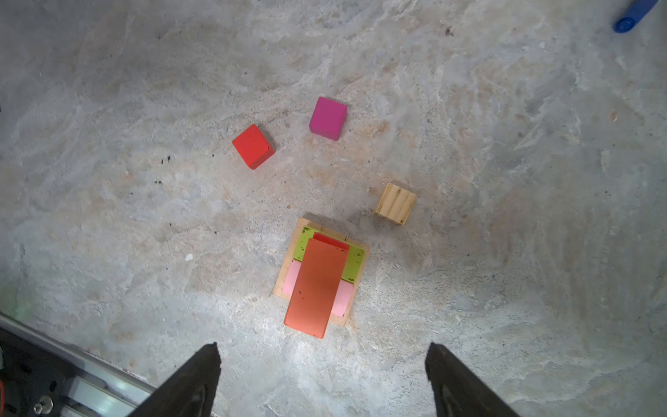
Input: How far would my fingertips travel in a straight line to get to the magenta cube (mm)? No need to be exact.
Output: 203 millimeters
Input: How far would my fingertips travel in a straight line to get to the wood block tower (mm)? No need to be exact.
Output: 70 millimeters
Input: How far would my fingertips travel in a straight line to get to the small tan block (mm)? No need to be exact.
Output: 164 millimeters
